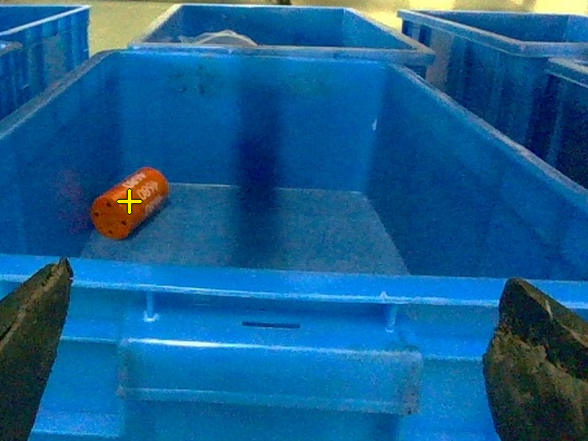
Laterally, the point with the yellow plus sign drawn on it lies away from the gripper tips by 10 cm left.
